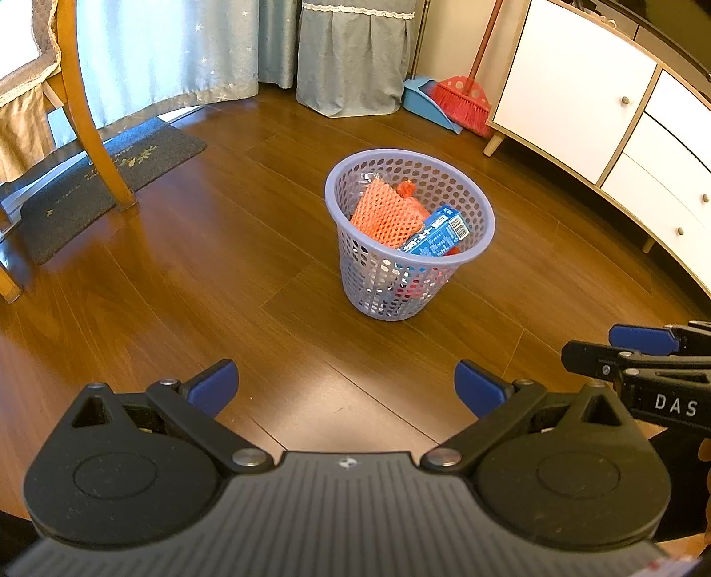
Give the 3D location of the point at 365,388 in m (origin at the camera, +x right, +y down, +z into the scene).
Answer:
(0.019, 0.140, 0.458)

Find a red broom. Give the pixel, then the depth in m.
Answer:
[462,100], 0.847 m

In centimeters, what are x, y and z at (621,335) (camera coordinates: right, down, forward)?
(19.4, 3.4, 18.3)

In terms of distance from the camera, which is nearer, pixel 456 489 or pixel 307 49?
pixel 456 489

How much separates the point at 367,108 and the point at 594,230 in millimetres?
745

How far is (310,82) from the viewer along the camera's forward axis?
77.3 centimetres

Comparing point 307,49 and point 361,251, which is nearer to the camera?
point 361,251

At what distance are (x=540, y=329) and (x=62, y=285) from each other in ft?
3.026

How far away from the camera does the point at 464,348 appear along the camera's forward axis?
51.2cm

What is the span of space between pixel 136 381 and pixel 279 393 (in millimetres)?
223

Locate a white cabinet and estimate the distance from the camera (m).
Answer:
(600,111), 0.561 m

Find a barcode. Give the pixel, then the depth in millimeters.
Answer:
(459, 227), 414 millimeters

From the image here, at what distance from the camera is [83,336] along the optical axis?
0.433 m

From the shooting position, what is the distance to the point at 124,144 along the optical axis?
739mm

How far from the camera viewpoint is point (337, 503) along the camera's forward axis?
49 mm

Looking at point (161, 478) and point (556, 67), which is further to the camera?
point (556, 67)

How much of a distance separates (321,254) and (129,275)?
14.05 inches

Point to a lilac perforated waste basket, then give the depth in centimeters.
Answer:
(391, 284), 41.0 centimeters

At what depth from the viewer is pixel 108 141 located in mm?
755

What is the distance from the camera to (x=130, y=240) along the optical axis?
55.3 cm

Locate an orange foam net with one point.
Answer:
(385, 218)

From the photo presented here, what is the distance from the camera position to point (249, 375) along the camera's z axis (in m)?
0.447

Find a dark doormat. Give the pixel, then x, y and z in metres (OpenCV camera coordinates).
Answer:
[89, 191], at (-0.652, -0.242, 0.622)
